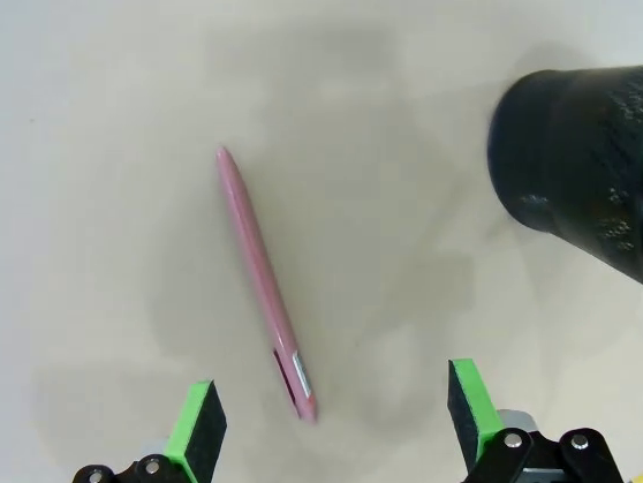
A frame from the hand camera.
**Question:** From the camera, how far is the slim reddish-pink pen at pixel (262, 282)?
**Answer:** About 186 millimetres from the camera.

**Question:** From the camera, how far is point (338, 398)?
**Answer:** About 210 millimetres from the camera.

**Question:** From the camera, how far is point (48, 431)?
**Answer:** About 207 millimetres from the camera.

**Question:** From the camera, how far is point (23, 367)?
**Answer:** About 194 millimetres from the camera.

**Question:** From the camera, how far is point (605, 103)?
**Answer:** About 105 millimetres from the camera.

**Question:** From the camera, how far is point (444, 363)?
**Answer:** About 209 millimetres from the camera.

